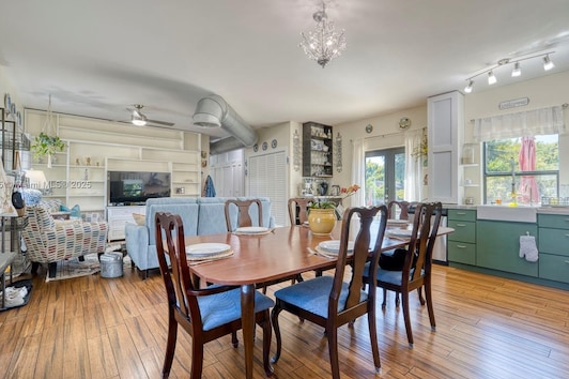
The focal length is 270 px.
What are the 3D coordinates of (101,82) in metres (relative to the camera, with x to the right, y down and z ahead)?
(-2.65, -1.55, 4.08)

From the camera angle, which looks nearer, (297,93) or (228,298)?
(228,298)

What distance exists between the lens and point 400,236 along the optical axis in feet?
6.76

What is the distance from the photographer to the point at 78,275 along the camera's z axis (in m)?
3.64

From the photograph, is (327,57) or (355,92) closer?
(327,57)

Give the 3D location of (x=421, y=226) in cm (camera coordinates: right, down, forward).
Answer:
(102, 27, 199)

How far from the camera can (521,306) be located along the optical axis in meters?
2.58

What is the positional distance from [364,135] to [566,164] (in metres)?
3.18

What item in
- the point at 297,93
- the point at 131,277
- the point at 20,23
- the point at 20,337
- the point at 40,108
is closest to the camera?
the point at 20,337

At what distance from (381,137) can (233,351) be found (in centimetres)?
472

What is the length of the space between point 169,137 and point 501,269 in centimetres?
728

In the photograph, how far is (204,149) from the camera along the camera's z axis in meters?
7.85

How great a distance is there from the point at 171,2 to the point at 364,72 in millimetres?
2298

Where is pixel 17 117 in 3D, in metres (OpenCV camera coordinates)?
(-4.13, -1.13, 4.42)

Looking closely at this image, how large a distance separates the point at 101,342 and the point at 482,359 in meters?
2.70

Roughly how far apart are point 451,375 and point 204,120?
4013 mm

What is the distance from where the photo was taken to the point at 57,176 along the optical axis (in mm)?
5871

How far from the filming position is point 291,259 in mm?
1457

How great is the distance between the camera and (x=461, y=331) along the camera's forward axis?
7.03 ft

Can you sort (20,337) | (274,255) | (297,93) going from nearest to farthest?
(274,255) < (20,337) < (297,93)

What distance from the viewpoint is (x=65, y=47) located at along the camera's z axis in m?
3.06

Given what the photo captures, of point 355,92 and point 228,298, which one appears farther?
point 355,92

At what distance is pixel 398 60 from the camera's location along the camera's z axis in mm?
3131
